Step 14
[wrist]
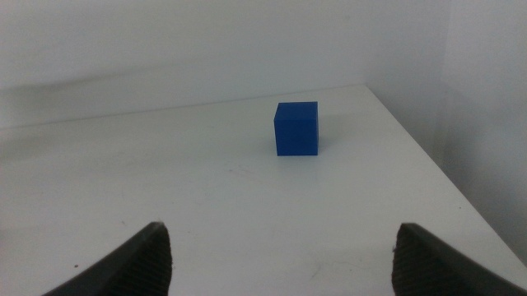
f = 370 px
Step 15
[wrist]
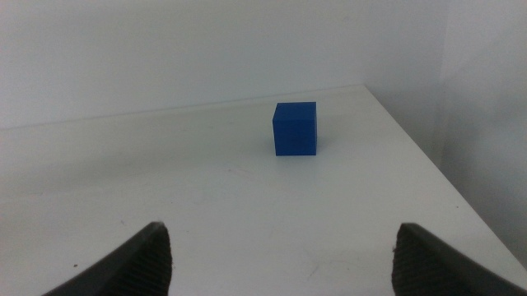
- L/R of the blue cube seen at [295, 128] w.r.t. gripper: right
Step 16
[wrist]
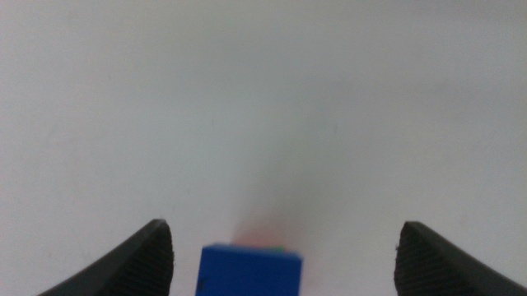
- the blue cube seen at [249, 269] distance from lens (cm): 20.7
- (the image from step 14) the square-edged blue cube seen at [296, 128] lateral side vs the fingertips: right
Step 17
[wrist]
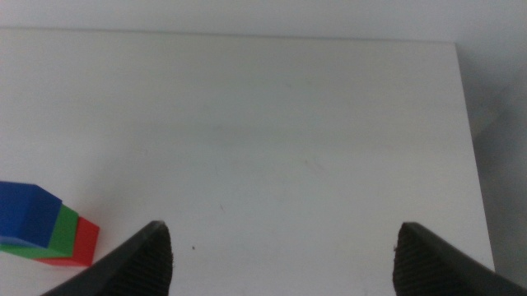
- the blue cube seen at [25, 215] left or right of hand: left
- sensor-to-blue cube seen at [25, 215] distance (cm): 34.1
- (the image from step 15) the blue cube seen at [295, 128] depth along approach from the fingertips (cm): 31.4
